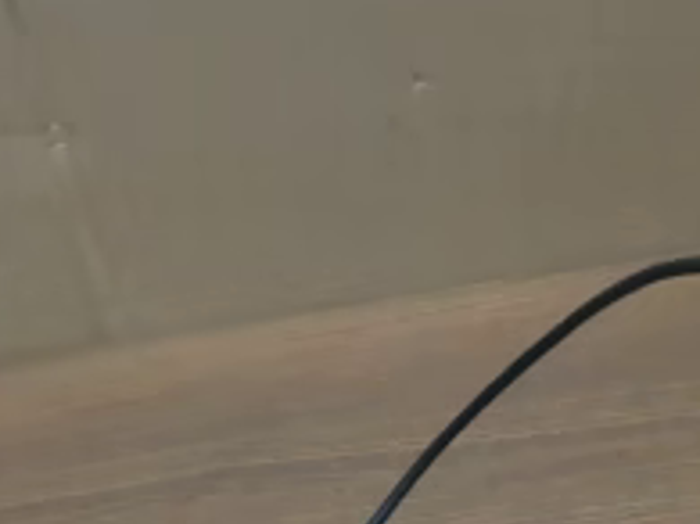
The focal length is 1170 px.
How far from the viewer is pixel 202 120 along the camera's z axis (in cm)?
61.2

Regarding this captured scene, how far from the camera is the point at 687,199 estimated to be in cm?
61.8

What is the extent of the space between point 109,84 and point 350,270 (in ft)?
0.522

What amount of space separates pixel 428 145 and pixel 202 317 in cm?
15.8

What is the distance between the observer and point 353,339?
0.601 meters

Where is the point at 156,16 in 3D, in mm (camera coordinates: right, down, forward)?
(-97, -122, 594)

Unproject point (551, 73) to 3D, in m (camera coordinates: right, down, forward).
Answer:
(0.102, -0.095, 0.597)

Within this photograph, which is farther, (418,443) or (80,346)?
(80,346)

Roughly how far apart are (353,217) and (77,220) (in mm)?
149

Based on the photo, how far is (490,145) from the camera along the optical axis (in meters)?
0.611

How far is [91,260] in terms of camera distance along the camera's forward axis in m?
0.640

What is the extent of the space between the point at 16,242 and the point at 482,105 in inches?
10.28

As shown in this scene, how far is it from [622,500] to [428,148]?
244 mm

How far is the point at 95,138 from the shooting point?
61.7 cm

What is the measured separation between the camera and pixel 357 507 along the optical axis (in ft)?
1.502

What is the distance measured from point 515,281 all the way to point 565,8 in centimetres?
14.6

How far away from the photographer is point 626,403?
0.491 m

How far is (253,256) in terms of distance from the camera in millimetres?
636

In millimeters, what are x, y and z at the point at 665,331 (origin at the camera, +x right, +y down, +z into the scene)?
(150, 33, 548)
